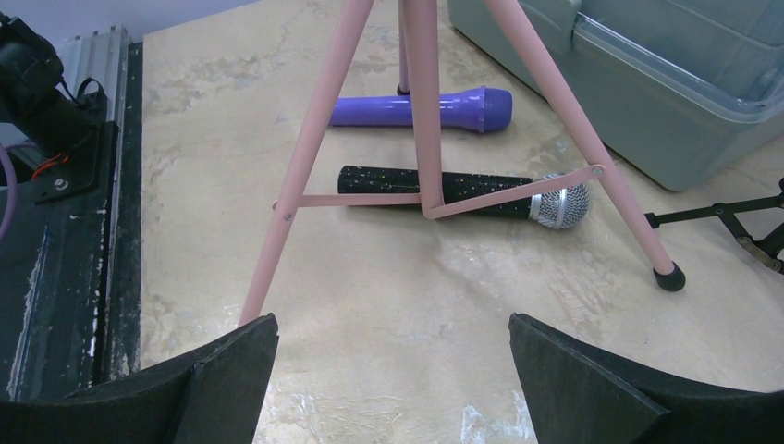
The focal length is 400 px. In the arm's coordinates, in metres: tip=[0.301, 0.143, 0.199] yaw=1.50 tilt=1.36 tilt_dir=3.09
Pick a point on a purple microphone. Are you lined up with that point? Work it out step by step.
Purple microphone: at (474, 108)
Going straight down, the gripper lands at: (420, 423)
Offset right in the picture ≈ 0.073 m
Offset up in the picture ≈ 0.297 m
Picture right, in the arm's axes = (cos(yaw), sin(yaw)) = (cos(1.50), sin(1.50)) = (0.071, 0.997)
Picture up, in the arm's axes = (-sin(yaw), cos(yaw)) = (-0.997, 0.071)
Move = offset right × picture right + offset up × picture up = 0.073 × (0.071, 0.997) + 0.297 × (-0.997, 0.071) = (-0.291, 0.094) m
Target = tip + move = (0.301, 0.143) + (-0.291, 0.094) = (0.010, 0.237) m
Length of the move = √((-0.291)² + 0.094²) = 0.306 m
Lined up (within 0.02 m)? 0.306 ≥ 0.02, so no
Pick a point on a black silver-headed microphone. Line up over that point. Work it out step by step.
Black silver-headed microphone: at (557, 208)
Going straight down, the gripper lands at: (420, 423)
Offset right in the picture ≈ 0.127 m
Offset up in the picture ≈ 0.158 m
Picture right, in the arm's axes = (cos(yaw), sin(yaw)) = (cos(1.50), sin(1.50)) = (0.071, 0.997)
Picture up, in the arm's axes = (-sin(yaw), cos(yaw)) = (-0.997, 0.071)
Move = offset right × picture right + offset up × picture up = 0.127 × (0.071, 0.997) + 0.158 × (-0.997, 0.071) = (-0.149, 0.138) m
Target = tip + move = (0.301, 0.143) + (-0.149, 0.138) = (0.152, 0.281) m
Length of the move = √((-0.149)² + 0.138²) = 0.203 m
Lined up before moving (within 0.02 m)? 0.203 ≥ 0.02, so no
